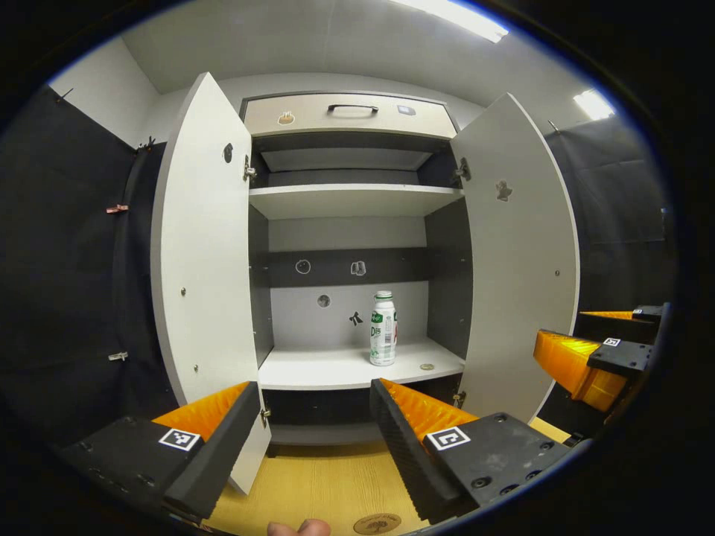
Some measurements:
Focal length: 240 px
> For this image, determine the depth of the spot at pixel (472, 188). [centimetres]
From the viewpoint of this photo, the spot at pixel (472, 188) is 44.6 centimetres away.
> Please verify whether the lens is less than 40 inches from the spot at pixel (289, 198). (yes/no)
Yes
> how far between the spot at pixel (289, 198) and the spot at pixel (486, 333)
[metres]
Measured point to point, the spot at pixel (289, 198) and the spot at pixel (486, 333) are 0.529 metres apart.
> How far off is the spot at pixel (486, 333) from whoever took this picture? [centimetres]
Looking through the camera, the spot at pixel (486, 333) is about 41.8 centimetres away.
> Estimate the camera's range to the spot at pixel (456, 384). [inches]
The spot at pixel (456, 384) has a depth from the camera of 19.4 inches.
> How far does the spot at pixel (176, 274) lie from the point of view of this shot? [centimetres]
The spot at pixel (176, 274) sits 18.6 centimetres from the camera.
